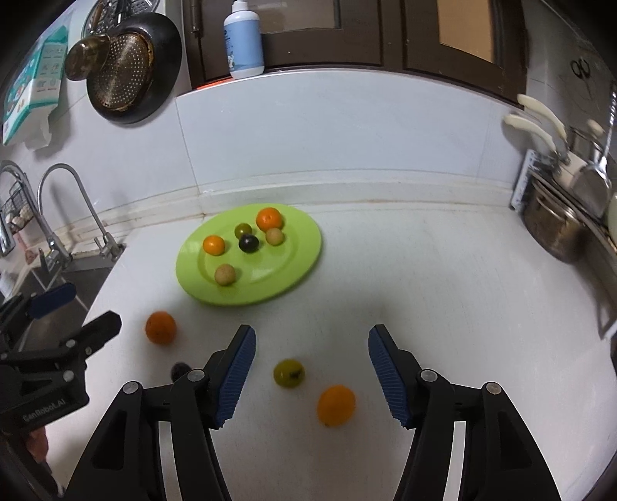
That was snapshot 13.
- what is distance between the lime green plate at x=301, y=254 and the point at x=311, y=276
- ~0.032 metres
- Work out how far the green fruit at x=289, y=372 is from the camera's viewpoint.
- ~0.191 metres
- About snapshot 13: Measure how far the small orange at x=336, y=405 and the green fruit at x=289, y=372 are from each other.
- ~0.050 metres
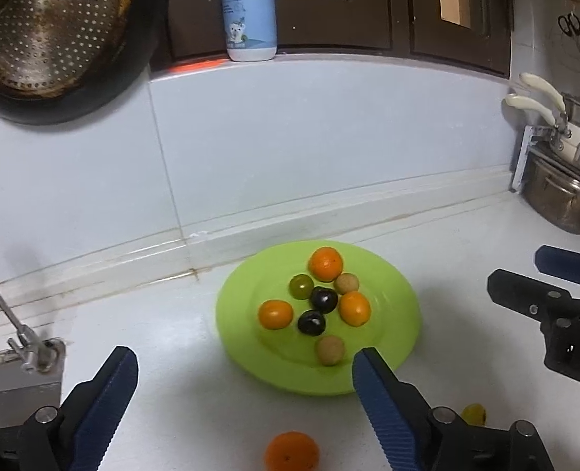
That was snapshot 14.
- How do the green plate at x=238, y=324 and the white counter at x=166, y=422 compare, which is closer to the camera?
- the white counter
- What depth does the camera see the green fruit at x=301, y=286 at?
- ~0.339 metres
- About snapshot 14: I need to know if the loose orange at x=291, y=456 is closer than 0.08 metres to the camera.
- nope
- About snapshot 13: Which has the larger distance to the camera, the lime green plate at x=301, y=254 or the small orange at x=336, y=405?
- the lime green plate
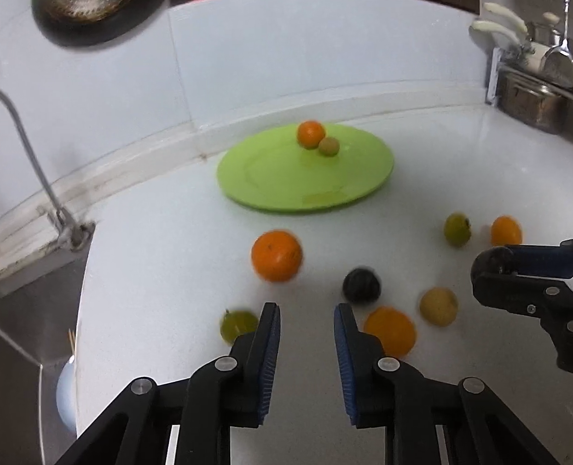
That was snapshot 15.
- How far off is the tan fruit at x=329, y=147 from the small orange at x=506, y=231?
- ~0.235 metres
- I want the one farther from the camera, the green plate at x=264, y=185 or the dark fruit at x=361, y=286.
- the green plate
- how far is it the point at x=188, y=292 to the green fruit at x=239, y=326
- ~0.074 metres
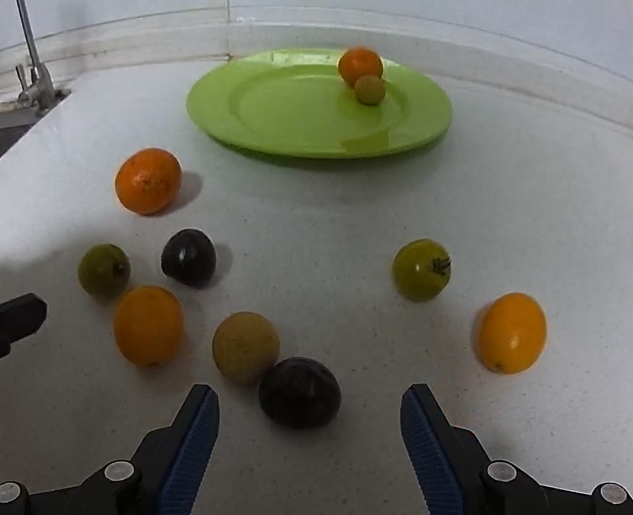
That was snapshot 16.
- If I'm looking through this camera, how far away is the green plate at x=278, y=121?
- ~0.300 metres
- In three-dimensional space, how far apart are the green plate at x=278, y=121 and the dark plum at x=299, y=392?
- ~0.226 metres
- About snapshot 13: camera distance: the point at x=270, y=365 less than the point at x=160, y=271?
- yep
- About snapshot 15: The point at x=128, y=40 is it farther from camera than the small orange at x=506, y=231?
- yep
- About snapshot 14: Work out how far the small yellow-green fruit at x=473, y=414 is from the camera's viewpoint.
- ~0.205 metres
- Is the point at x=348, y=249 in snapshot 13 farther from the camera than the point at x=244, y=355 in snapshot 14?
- yep
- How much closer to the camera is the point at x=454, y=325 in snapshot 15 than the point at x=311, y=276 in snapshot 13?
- 0.134 metres
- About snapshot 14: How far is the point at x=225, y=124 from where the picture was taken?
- ~0.331 metres
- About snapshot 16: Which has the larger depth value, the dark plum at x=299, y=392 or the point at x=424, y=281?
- the point at x=424, y=281
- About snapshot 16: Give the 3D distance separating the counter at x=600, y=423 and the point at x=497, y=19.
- ~0.406 metres
